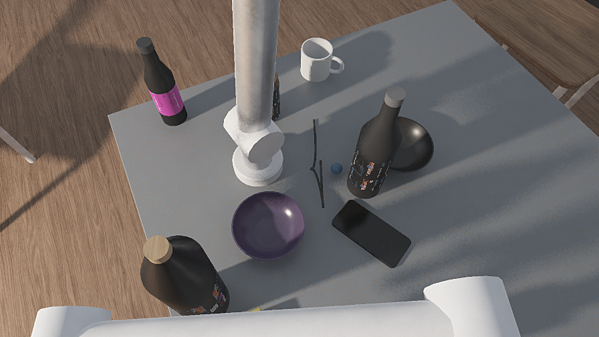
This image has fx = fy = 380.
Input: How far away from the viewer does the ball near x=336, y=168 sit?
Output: 84.0 centimeters
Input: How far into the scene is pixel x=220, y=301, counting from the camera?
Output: 64.4 centimeters
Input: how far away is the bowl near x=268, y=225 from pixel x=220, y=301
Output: 19.4 centimeters
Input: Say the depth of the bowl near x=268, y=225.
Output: 79.1 centimeters
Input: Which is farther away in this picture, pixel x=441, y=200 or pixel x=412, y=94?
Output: pixel x=412, y=94
